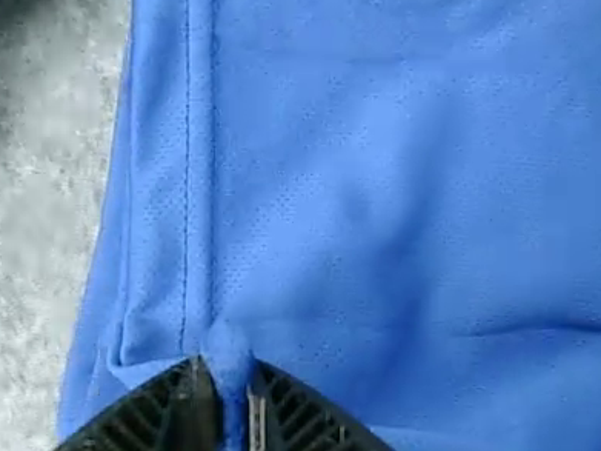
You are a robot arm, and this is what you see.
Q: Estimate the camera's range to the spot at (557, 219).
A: 16 cm
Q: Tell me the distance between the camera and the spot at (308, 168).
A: 16 cm
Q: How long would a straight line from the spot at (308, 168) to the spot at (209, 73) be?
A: 3 cm
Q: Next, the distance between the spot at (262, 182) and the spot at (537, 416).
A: 8 cm
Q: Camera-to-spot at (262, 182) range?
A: 16 cm
